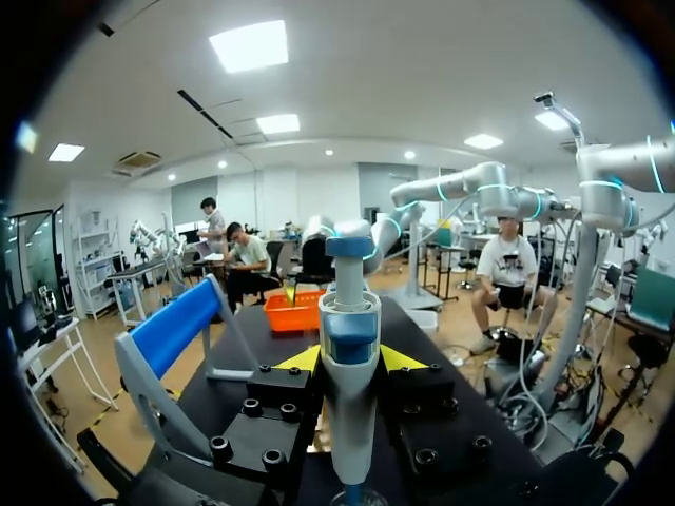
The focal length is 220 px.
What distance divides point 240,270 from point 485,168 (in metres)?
2.438

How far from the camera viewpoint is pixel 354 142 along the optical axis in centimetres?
379.3

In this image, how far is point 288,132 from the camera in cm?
322.0

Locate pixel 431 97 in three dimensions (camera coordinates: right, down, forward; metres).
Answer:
(1.041, -2.095, 2.099)

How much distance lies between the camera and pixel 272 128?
282.4 cm

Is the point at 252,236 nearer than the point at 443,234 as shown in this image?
Yes

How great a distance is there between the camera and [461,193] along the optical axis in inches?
27.95

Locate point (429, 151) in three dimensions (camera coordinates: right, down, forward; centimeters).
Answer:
(177.0, -247.4, 424.7)

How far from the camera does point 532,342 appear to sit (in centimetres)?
87.6

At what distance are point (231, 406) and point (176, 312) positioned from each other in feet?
0.850

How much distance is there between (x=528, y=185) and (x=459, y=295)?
4.719m

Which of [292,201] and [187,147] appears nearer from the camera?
[187,147]

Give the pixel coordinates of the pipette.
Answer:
[348,390]

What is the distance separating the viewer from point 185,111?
164.4 cm

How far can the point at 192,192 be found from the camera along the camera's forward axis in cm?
479.4

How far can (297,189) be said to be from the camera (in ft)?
16.975

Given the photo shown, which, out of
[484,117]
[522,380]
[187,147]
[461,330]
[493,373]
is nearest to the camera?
[522,380]

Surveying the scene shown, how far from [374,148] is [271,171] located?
8.311 ft
